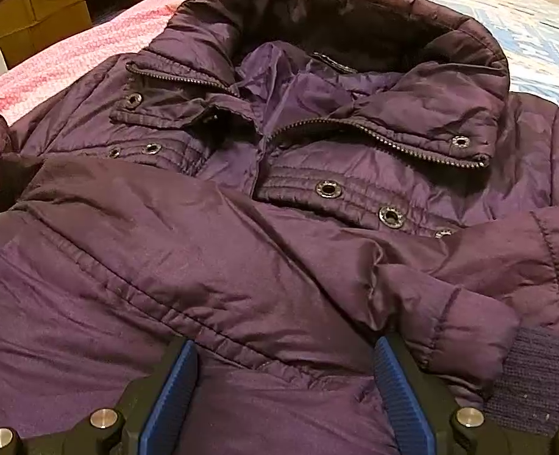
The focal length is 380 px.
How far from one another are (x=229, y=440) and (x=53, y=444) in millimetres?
46

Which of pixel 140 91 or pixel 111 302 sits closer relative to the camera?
pixel 111 302

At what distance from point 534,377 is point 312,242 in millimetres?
84

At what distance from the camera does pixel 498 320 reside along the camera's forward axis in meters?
0.092

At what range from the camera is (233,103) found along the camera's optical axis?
0.202m

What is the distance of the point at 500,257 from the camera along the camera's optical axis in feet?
0.360

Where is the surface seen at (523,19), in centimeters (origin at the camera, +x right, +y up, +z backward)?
(45.0, 39.6, -51.3)

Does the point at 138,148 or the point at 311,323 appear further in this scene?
the point at 138,148

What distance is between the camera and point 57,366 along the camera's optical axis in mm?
105

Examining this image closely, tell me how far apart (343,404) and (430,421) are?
0.111 ft

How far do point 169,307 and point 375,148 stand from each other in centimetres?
11.7

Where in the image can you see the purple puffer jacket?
(279, 206)

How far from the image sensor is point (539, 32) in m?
0.451

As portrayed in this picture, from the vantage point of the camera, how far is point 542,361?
0.281 ft

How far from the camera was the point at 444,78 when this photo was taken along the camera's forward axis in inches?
7.15

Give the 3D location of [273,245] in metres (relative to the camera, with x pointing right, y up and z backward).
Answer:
(-0.002, -0.006, -0.126)

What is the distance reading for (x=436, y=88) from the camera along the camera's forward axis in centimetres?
17.9

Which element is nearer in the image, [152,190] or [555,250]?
[555,250]
